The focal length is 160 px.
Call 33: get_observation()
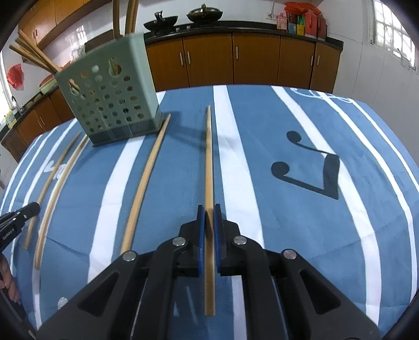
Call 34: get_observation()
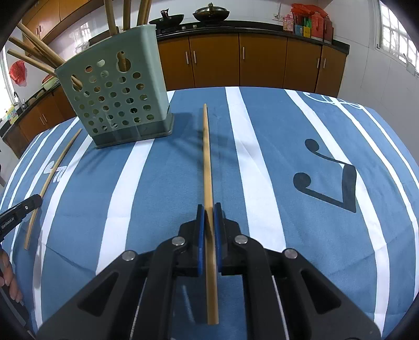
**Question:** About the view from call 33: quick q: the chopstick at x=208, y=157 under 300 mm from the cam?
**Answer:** yes

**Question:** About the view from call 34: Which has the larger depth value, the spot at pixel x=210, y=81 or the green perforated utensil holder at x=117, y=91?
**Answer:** Ranking the spot at pixel x=210, y=81 and the green perforated utensil holder at x=117, y=91 by depth, the farther comes out as the spot at pixel x=210, y=81.

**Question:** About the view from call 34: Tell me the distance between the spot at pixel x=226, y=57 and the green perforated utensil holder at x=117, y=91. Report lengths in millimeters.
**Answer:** The segment joining the spot at pixel x=226, y=57 and the green perforated utensil holder at x=117, y=91 has a length of 1222 mm.

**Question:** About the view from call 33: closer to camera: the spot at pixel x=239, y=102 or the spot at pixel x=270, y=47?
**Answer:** Comparing the spot at pixel x=239, y=102 and the spot at pixel x=270, y=47, the smaller distance from the camera belongs to the spot at pixel x=239, y=102.

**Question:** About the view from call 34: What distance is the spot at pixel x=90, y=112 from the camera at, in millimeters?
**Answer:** The spot at pixel x=90, y=112 has a depth from the camera of 160 mm.

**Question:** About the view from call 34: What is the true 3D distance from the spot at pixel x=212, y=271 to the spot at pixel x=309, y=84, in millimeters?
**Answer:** The real-world distance between the spot at pixel x=212, y=271 and the spot at pixel x=309, y=84 is approximately 1711 mm.

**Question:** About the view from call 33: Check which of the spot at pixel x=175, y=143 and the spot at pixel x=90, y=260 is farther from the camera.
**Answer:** Of the spot at pixel x=175, y=143 and the spot at pixel x=90, y=260, the more remote from the camera is the spot at pixel x=175, y=143.

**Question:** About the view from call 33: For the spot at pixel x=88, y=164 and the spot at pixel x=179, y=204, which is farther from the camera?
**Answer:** Of the spot at pixel x=88, y=164 and the spot at pixel x=179, y=204, the more remote from the camera is the spot at pixel x=88, y=164.

